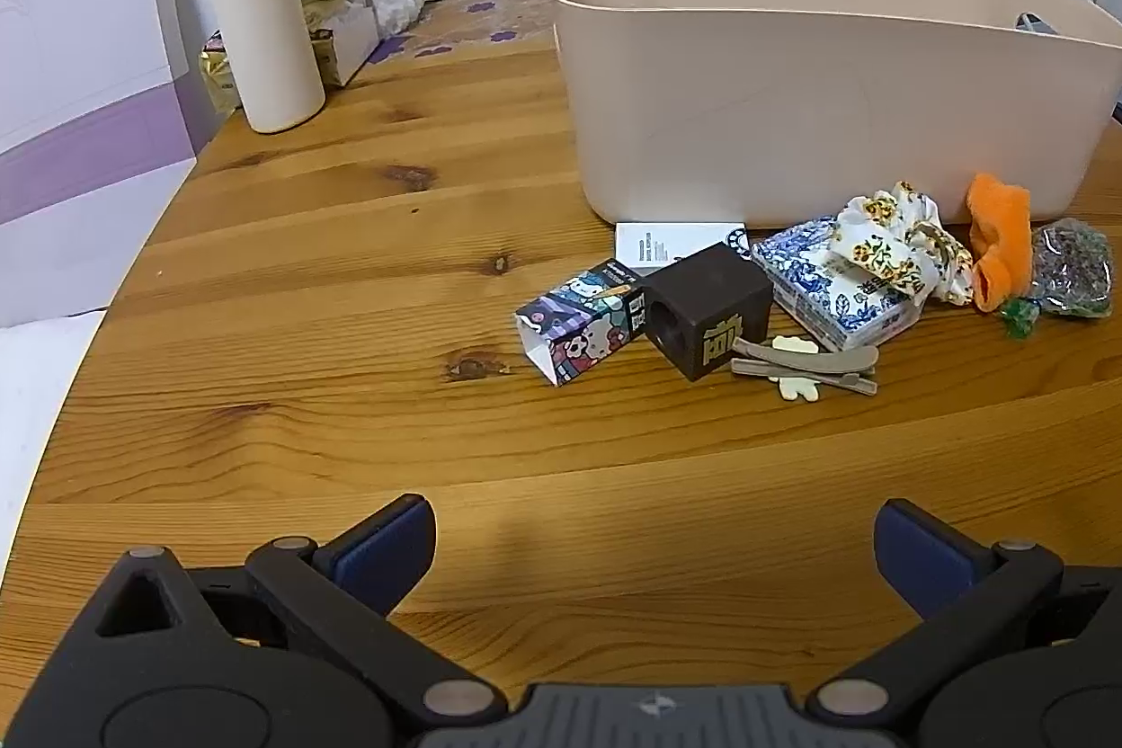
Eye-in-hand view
Q: If a fog effect that thickens with distance were added to this image, which of the floral scrunchie or the white bottle at <266, 25> would look more washed out?
A: the white bottle
Q: Considering only the floral scrunchie and the white bottle at <266, 25>, is the floral scrunchie in the background or the foreground?
A: the foreground
Q: To stop the floral scrunchie from being pushed sideways into the white bottle at <266, 25>, which side of the floral scrunchie should a stopper go on, left or right, as the camera sees it?
A: left
Q: With the camera looking straight north, which compass direction, east or west, leads from the white bottle at <266, 25> toward the blue-patterned tissue pack?
A: east
Q: If the floral scrunchie stays put and the dark brown cube at <707, 308> is nudged sideways toward it, is the dark brown cube at <707, 308> nudged right or left?
A: right
Q: Reading the photo as a north-up map, which of the white bottle at <266, 25> or the floral scrunchie would you reach first when walking in from its southern edge?
A: the floral scrunchie
